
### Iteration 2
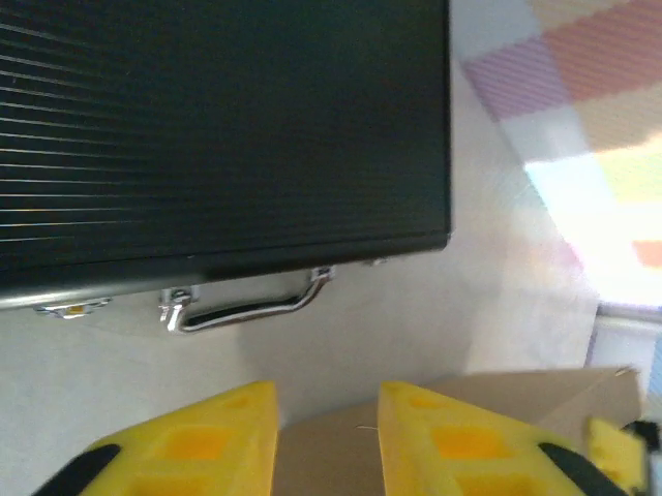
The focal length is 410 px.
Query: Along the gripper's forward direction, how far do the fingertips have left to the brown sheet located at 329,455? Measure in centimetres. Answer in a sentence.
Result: The gripper's remaining advance to be level with the brown sheet located at 329,455 is 9.2 cm.

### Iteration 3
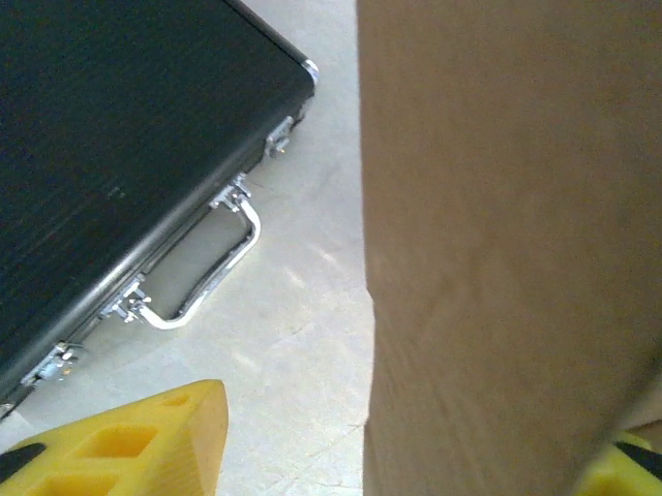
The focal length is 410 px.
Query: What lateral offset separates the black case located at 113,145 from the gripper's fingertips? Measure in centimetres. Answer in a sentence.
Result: The horizontal offset in the image from the tool tip to the black case located at 113,145 is 12.0 cm to the left.
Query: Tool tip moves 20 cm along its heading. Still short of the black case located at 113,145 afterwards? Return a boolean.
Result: False
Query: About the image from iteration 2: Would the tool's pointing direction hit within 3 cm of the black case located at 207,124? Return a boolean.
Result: False

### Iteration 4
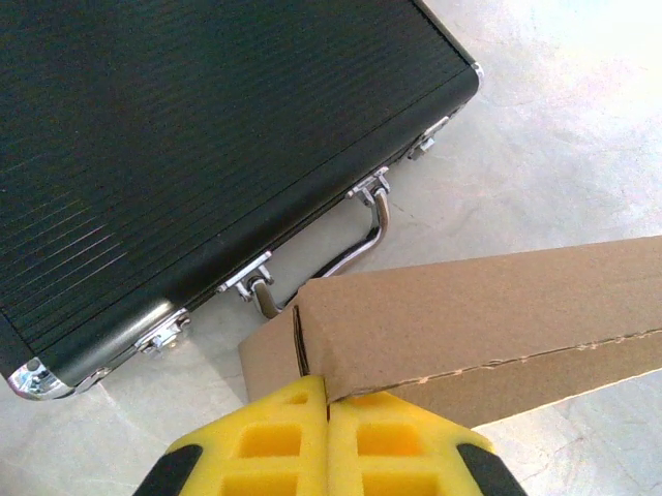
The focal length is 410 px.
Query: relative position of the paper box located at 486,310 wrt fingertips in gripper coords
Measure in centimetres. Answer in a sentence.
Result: I can touch the paper box located at 486,310 with my fingertips by moving 3.8 cm to the right, 1.6 cm up and 1.4 cm forward.

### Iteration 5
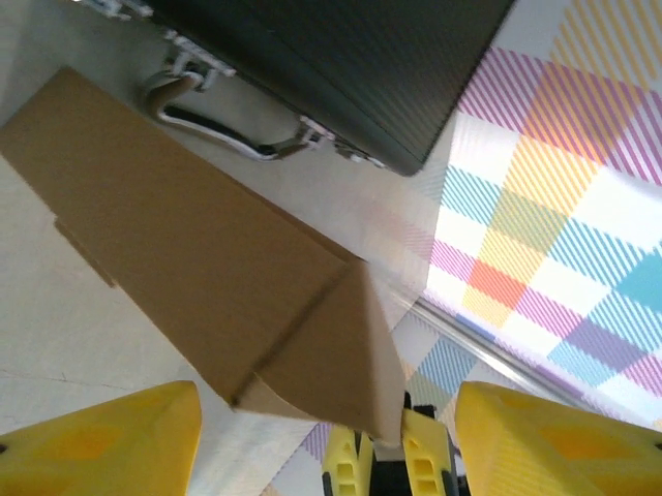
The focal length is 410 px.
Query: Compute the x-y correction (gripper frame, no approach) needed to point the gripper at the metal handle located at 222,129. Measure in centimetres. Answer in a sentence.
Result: Getting the TCP in line with the metal handle located at 222,129 takes 5.4 cm to the left and 3.5 cm up.
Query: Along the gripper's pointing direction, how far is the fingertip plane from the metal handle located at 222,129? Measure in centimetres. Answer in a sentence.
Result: Measured along the approach axis, the fingertips are short of the metal handle located at 222,129 by 15.2 cm.
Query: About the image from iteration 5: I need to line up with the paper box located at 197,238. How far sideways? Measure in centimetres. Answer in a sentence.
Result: I need to move sideways to line up with the paper box located at 197,238, and the move is 3.3 cm to the left.
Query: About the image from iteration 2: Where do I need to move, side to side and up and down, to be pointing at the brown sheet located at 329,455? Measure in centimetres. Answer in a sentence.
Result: Along its own axes, the gripper should go toward the brown sheet located at 329,455 by 0.2 cm to the right and 14.1 cm down.
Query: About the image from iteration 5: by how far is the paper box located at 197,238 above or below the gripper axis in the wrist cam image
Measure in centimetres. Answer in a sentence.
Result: Aligning the fingers with the paper box located at 197,238, as seen in the wrist camera, takes a vertical move of 2.9 cm up.
